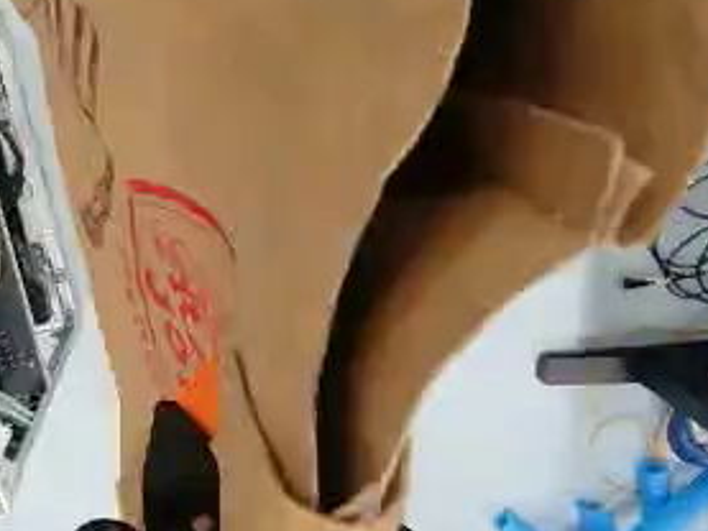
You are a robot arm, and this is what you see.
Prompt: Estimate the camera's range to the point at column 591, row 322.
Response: Maybe 138 cm.

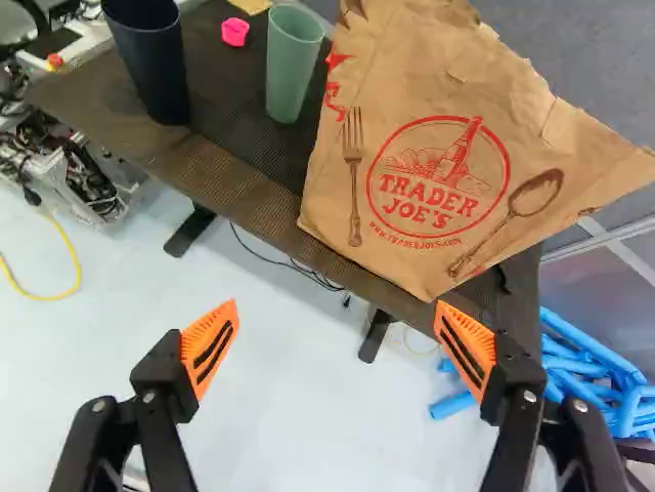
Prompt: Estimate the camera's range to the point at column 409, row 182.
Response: Maybe 35 cm.

